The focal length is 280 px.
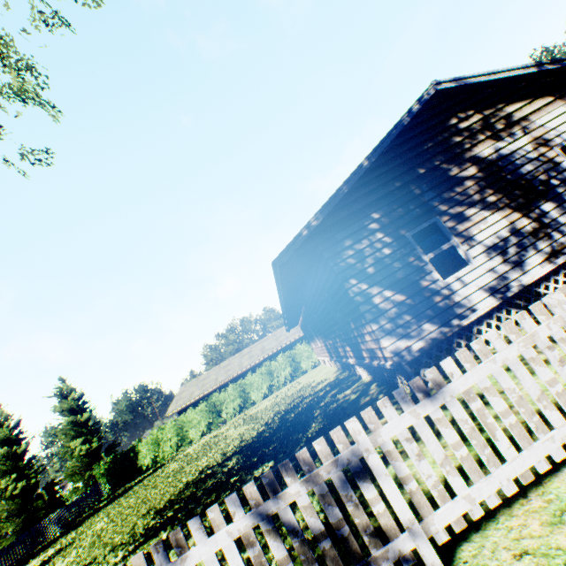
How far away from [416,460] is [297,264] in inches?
232

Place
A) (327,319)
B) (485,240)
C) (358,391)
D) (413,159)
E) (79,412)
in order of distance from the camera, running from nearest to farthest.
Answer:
1. (485,240)
2. (413,159)
3. (358,391)
4. (327,319)
5. (79,412)

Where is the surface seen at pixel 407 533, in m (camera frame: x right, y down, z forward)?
(1.09, 2.20, 2.49)

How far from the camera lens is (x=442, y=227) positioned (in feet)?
24.2

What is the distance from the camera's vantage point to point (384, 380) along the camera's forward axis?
8.86m

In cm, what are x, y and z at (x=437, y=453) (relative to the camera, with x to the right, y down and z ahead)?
(145, 160, 266)

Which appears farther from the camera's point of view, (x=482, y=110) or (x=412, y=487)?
(x=482, y=110)

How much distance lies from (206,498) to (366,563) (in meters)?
7.50

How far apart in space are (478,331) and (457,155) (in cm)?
519

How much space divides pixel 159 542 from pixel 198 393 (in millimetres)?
29594

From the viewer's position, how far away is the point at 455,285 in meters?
6.99

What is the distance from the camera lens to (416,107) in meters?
7.70

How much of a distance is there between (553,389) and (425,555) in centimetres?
194

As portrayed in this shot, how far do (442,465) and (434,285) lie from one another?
518cm

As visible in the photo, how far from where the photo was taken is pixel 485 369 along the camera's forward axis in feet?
9.15

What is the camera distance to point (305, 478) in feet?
8.58

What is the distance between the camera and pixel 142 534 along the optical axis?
8336mm

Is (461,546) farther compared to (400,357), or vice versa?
(400,357)

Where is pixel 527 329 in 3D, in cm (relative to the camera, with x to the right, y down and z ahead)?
(251, 48, 291)

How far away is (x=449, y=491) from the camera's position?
332cm

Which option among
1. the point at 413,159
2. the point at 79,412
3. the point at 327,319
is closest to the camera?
the point at 413,159

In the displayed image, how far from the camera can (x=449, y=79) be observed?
779cm

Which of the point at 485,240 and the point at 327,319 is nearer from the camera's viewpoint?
the point at 485,240
